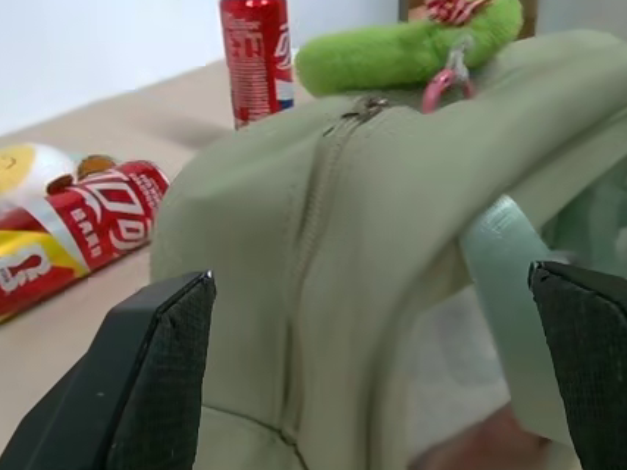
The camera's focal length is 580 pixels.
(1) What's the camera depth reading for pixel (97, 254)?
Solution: That's 36.3 centimeters.
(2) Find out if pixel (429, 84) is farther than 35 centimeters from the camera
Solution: No
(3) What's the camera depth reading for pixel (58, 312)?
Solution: It's roughly 34.7 centimeters from the lens.
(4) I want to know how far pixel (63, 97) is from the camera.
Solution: Close to 67.1 centimeters.
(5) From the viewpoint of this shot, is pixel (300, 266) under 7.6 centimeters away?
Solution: No
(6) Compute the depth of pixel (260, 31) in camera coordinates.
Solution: Estimated at 47.0 centimeters.
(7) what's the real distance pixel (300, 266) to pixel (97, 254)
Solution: Somewhere around 25.6 centimeters.
